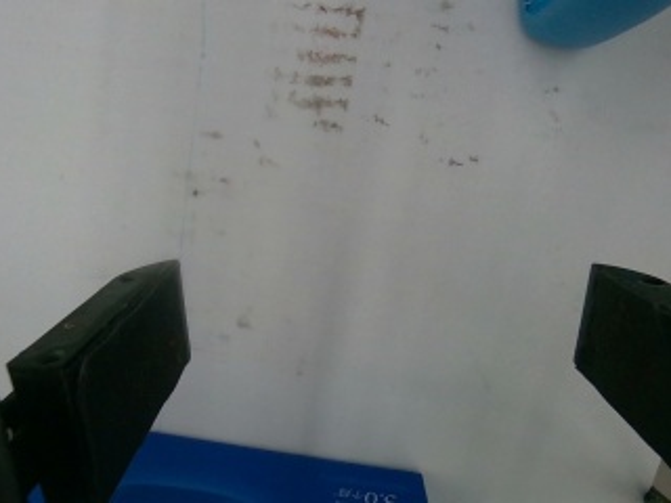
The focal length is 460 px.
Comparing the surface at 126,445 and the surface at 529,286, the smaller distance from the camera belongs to the surface at 126,445.
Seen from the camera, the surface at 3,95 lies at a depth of 23 centimetres.
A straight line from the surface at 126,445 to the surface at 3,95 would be 24 centimetres long.
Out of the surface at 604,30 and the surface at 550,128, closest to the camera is the surface at 604,30.
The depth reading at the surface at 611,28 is 19 centimetres.
